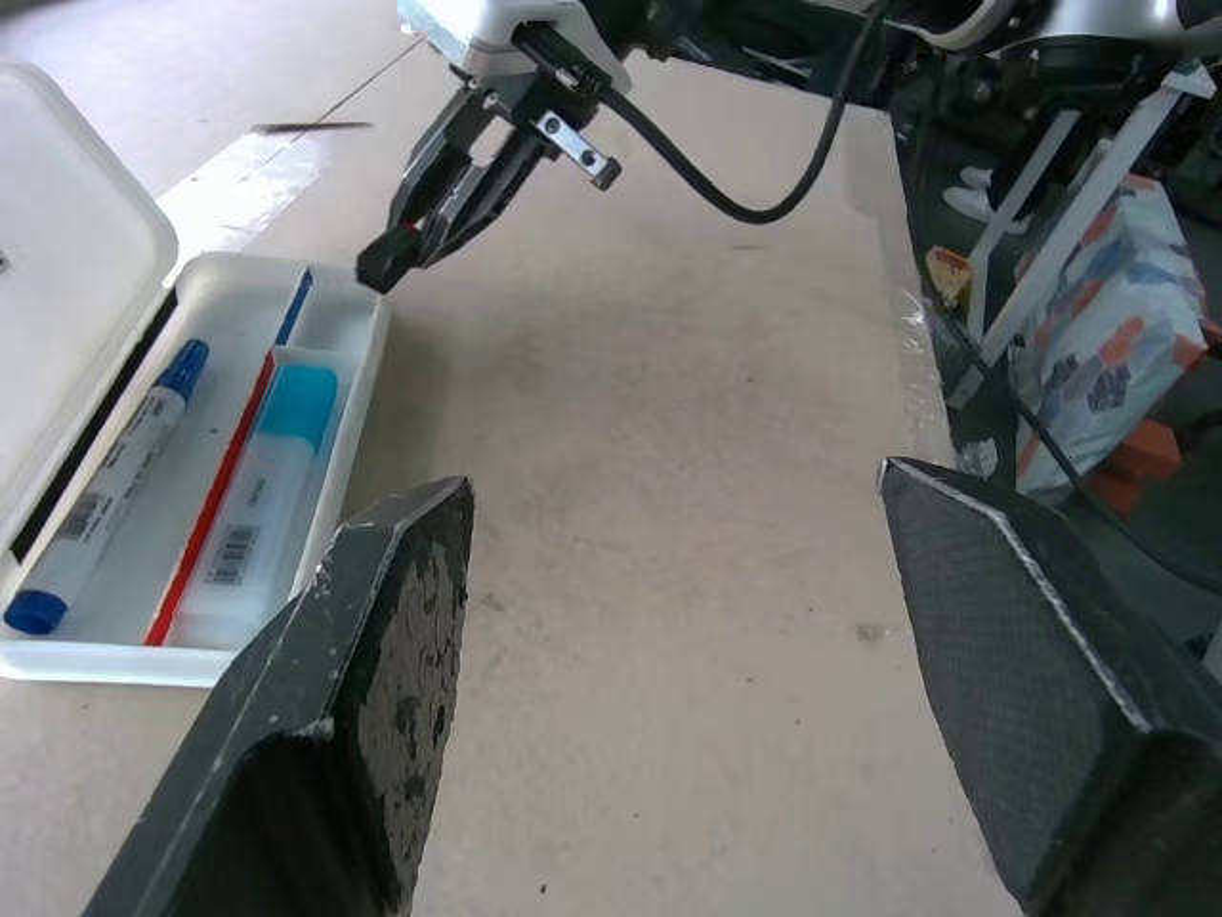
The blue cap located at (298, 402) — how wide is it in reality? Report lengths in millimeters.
Something like 25 mm.
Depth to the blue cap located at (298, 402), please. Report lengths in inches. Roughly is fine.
The blue cap located at (298, 402) sits about 11 in away.
